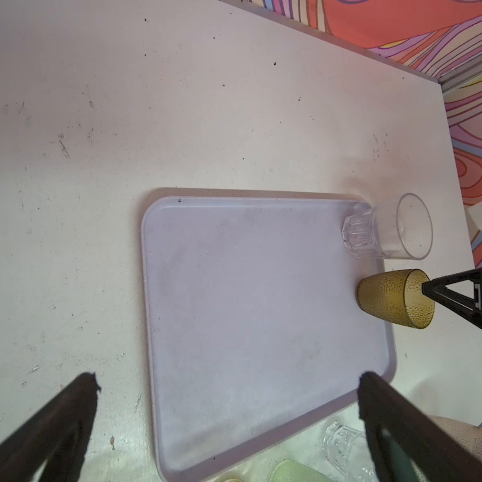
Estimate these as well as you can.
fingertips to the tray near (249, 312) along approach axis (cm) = 19
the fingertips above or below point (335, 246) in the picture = below
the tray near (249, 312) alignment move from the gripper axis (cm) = right 3 / down 13
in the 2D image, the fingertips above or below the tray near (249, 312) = below
